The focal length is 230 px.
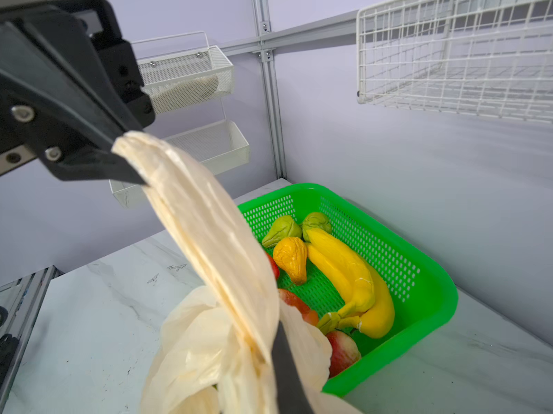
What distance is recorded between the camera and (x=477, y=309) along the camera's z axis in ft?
1.253

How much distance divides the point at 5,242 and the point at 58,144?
0.714 metres

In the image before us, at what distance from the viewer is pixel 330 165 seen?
24.17 inches

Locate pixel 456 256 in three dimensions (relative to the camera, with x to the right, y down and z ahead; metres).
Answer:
(0.305, 0.079, 0.418)

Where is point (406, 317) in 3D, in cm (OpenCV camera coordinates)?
(19.6, 15.7, 36.9)

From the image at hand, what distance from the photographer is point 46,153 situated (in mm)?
106

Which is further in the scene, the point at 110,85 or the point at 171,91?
the point at 171,91

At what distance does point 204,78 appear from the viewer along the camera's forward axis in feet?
1.564

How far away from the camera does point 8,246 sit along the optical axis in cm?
54.3

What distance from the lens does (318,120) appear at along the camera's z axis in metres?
0.596

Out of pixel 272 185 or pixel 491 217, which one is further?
pixel 272 185

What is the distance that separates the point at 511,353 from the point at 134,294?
640 mm

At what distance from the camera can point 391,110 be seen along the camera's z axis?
422 mm

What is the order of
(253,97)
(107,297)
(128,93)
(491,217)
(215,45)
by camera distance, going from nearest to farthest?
(128,93) → (491,217) → (107,297) → (215,45) → (253,97)

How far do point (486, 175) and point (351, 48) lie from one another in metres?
0.303

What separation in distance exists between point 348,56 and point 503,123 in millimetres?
275

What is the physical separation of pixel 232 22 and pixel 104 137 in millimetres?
669

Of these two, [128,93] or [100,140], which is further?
[128,93]

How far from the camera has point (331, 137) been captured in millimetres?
575

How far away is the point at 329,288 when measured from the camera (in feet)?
1.428

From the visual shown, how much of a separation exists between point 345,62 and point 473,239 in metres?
0.371

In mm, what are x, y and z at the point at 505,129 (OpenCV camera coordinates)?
(285, -92, 306)

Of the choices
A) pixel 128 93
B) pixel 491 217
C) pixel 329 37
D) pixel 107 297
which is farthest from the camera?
pixel 107 297
